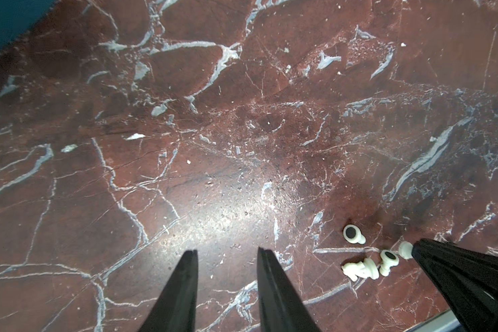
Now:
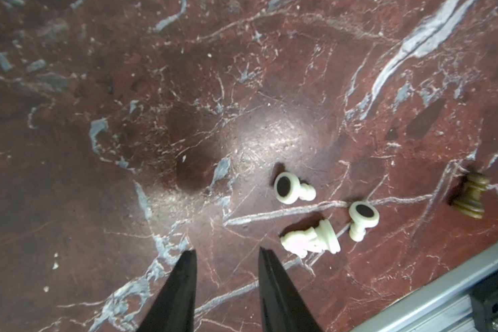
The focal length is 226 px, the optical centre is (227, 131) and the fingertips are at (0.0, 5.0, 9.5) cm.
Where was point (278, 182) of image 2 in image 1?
[346, 230]
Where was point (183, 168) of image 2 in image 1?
[299, 214]
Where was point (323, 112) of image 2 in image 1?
[371, 194]
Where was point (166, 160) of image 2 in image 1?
[292, 208]
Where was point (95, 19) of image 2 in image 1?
[279, 137]
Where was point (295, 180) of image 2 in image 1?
[357, 229]
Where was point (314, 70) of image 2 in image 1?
[369, 172]
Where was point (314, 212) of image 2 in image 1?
[361, 253]
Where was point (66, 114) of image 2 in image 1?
[254, 177]
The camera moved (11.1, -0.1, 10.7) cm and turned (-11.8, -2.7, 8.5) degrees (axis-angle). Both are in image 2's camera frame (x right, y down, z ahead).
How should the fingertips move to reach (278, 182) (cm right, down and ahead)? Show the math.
Match in image 1: (346, 230)
Lens distortion: small
Without the rotation = (346, 230) rotated by (11.8, 2.7, -8.5) degrees = (362, 162)
Shift in x = 362 - 278 = 84 px
Pixels from centre = 362 - 227 = 135 px
Depth = (focal length * move right - pixels from centre * move ahead) / shift = (226 * 11.1 - 135 * 10.7) / 84 = (2508.6 - 1444.5) / 84 = 1064.1 / 84 = 12.7 cm
Right of the camera ≈ 2.9 cm
Down from the camera ≈ 2.7 cm
Offset = (right, down, depth) - fingertips = (2.9, 2.7, 12.7) - (0.0, 5.0, 9.5) = (2.9, -2.3, 3.2) cm
Between the fingers? no
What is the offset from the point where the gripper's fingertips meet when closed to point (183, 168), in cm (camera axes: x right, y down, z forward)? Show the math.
Match in image 1: (299, 214)
Lens distortion: small
Without the rotation = (299, 214) rotated by (11.8, 2.7, -8.5) degrees = (315, 154)
Shift in x = 315 - 183 = 132 px
Pixels from centre = 315 - 227 = 88 px
Depth = (focal length * move right - pixels from centre * move ahead) / shift = (226 * 11.1 - 88 * 10.7) / 132 = (2508.6 - 941.6) / 132 = 1567 / 132 = 11.9 cm
Right of the camera = (x - centre x) * depth / focal length = (183 - 227) * 11.9 / 226 = -2.3 cm
Down from the camera = (y - centre y) * depth / focal length = (168 - 131) * 11.9 / 226 = 1.9 cm
Offset = (right, down, depth) - fingertips = (-2.3, 1.9, 11.9) - (0.0, 5.0, 9.5) = (-2.3, -3.1, 2.4) cm
Between the fingers? no
